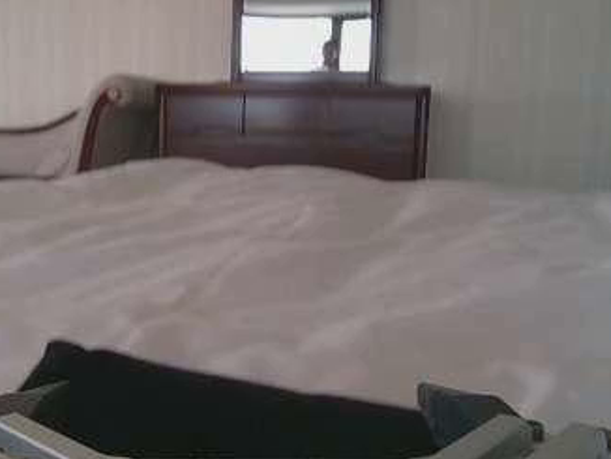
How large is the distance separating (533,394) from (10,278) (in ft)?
1.184

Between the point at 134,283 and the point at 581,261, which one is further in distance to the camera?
the point at 581,261

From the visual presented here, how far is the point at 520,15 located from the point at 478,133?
21.39 inches

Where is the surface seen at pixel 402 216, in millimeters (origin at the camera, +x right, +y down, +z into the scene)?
(120, -16, 956)

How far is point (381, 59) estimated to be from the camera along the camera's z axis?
3502 millimetres

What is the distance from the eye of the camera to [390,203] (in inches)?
43.05

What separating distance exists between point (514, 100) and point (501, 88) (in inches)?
3.03

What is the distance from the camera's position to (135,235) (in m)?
0.715

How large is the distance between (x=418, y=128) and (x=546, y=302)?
2564 millimetres

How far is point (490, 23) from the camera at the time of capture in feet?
11.202

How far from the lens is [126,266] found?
0.573 m

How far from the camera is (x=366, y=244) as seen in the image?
28.56 inches

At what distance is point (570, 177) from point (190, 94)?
5.688 ft

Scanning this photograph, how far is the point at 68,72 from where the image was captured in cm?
374.2

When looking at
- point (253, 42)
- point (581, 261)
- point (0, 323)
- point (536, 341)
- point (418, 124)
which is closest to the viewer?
point (0, 323)

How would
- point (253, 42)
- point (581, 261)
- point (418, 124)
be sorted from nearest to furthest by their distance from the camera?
point (581, 261) < point (418, 124) < point (253, 42)

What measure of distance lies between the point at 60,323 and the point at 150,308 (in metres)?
0.067

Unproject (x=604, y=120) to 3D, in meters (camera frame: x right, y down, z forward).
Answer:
(1.298, -0.477, 3.399)

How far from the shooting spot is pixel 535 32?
3.391 meters

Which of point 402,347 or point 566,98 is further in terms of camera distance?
point 566,98

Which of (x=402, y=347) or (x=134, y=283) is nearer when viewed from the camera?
(x=402, y=347)

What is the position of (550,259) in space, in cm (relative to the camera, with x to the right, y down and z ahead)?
(21.4, 2.7, 68.0)

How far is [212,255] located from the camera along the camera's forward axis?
60.6 cm
